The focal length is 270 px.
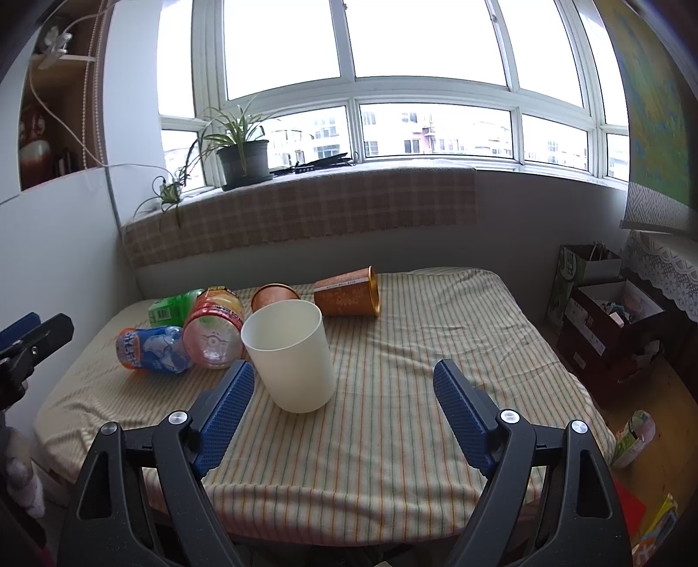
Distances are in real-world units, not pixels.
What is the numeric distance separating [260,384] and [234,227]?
401mm

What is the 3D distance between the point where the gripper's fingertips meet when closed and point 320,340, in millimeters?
96

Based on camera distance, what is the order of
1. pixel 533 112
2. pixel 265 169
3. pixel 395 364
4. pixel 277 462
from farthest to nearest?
1. pixel 533 112
2. pixel 265 169
3. pixel 395 364
4. pixel 277 462

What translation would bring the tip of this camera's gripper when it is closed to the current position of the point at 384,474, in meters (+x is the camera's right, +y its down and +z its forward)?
(0.032, 0.111, 0.049)

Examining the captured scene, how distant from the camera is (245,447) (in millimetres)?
212

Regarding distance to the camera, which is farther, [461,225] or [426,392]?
[461,225]

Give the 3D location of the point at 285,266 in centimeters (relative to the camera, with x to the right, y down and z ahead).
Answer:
(-13.2, -5.6, 60.0)

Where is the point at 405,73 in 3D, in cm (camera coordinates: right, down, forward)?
(30.2, -106.1, 96.6)

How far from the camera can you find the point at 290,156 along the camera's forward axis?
3.942 feet

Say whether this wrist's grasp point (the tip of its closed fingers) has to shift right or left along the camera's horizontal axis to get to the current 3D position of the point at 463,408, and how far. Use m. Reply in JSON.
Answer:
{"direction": "right", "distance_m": 0.039}

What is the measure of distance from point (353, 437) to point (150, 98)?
3.653 ft

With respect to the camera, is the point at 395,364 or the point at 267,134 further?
the point at 267,134

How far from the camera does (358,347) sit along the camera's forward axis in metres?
0.332

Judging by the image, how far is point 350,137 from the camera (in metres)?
1.121

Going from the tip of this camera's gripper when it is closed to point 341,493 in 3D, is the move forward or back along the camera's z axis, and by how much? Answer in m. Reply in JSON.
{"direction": "forward", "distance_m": 0.034}

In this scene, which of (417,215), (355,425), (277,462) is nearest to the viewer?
(277,462)

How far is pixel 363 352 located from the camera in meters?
0.321

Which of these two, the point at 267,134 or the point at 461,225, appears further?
the point at 267,134

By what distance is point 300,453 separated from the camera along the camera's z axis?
20.5 centimetres

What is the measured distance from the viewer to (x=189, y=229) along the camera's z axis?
562 mm

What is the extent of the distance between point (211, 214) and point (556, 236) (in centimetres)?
87.4

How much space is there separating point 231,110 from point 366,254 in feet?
3.583

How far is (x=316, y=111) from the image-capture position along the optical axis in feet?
3.541

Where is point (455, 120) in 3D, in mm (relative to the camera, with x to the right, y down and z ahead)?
(557, -855, 1065)

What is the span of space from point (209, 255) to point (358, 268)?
1.181ft

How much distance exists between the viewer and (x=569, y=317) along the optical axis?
0.480 m

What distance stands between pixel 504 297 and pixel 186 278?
71.3 cm
